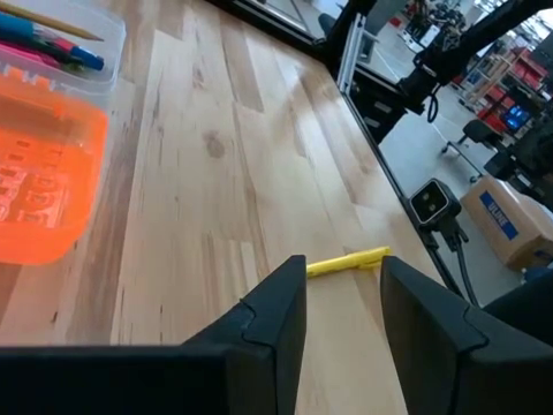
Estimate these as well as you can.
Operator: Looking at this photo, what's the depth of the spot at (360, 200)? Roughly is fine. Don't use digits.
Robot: four hundred thirty millimetres
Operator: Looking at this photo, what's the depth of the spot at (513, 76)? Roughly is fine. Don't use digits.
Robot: three thousand three hundred nineteen millimetres
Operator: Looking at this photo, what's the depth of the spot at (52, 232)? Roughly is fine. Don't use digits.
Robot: one hundred seventy-three millimetres
